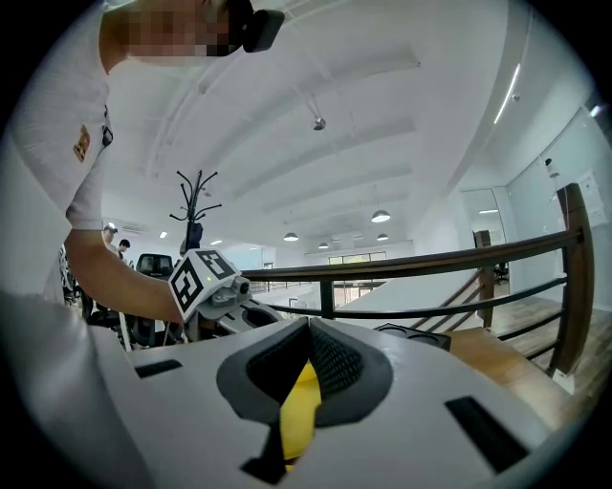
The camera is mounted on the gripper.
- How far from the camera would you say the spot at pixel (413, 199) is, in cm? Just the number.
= 446.4
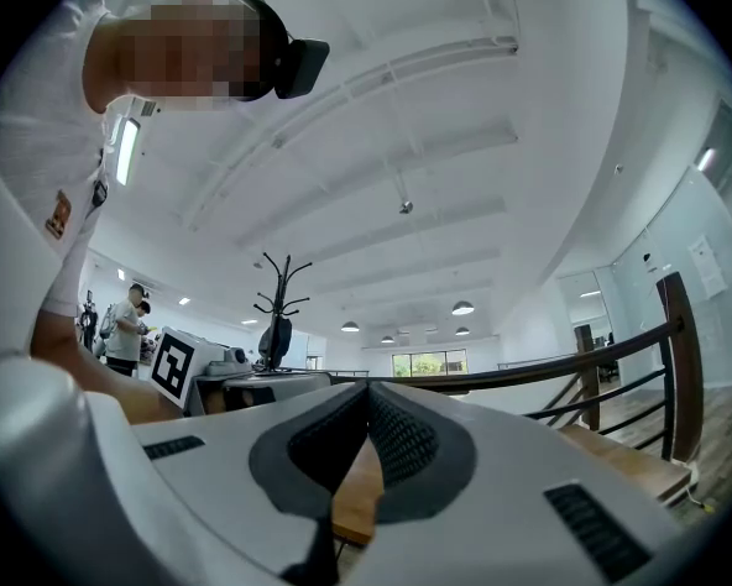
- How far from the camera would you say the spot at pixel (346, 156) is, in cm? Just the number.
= 245.2
